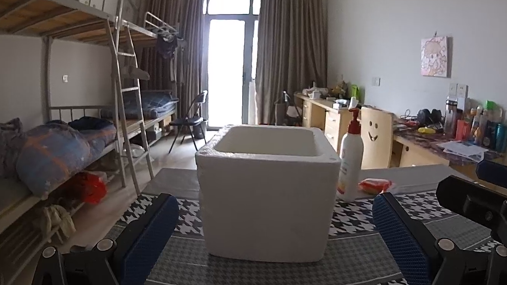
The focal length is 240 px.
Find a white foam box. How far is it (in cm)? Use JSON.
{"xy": [269, 192], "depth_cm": 26.9}
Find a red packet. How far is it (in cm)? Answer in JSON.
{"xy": [376, 185], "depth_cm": 50.3}
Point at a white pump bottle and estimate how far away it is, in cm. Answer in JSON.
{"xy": [350, 158], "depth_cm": 46.0}
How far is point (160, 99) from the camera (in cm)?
326.0
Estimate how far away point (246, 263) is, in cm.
29.1
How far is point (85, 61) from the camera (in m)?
2.187
